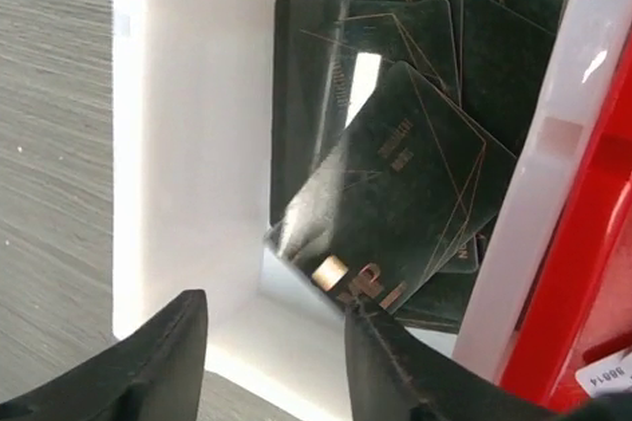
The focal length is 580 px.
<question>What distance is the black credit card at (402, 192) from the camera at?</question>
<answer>Approximately 19.2 centimetres</answer>
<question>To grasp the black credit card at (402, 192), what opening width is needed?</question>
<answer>Approximately 5.3 centimetres</answer>
